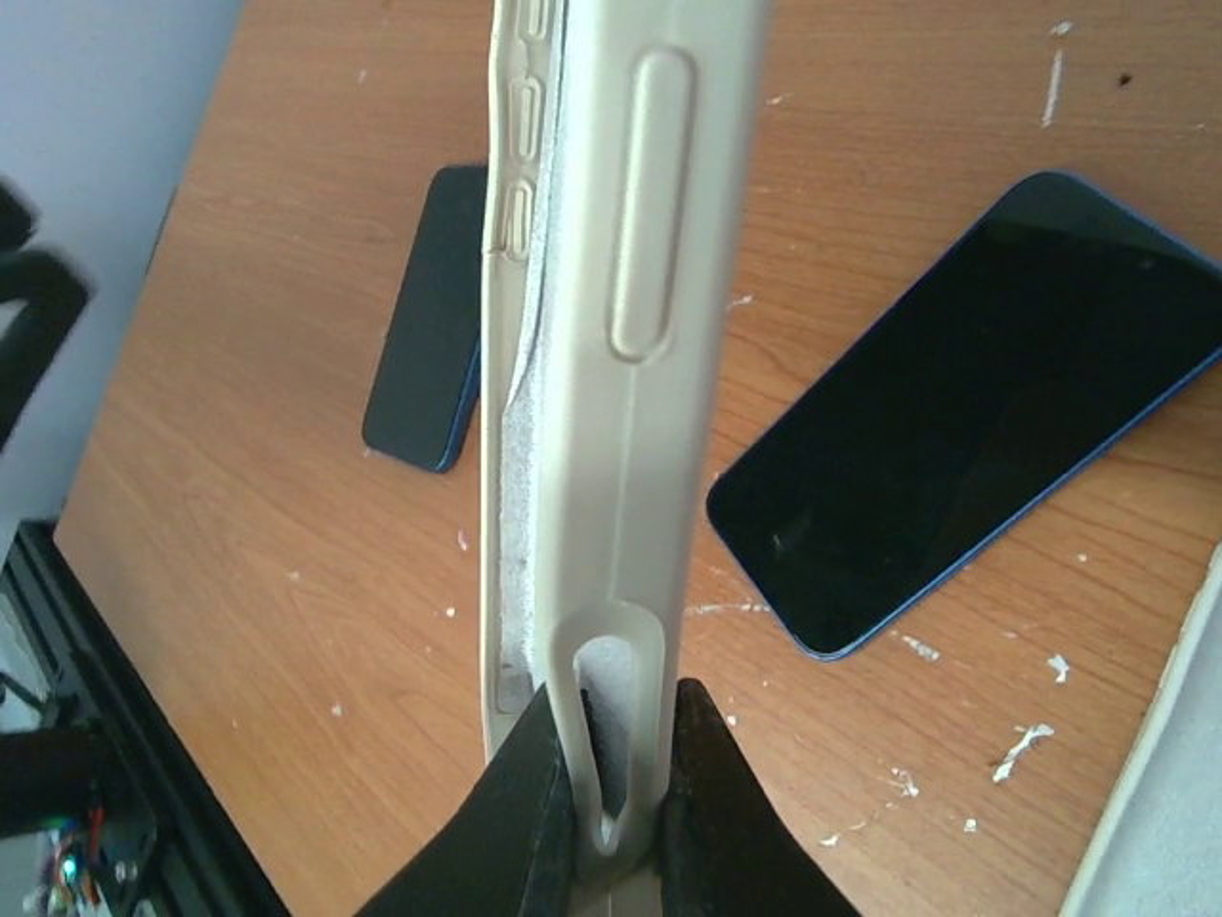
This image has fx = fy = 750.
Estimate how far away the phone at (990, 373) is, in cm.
20.4
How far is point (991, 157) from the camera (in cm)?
22.6
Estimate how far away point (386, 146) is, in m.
0.428
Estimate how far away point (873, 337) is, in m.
0.231
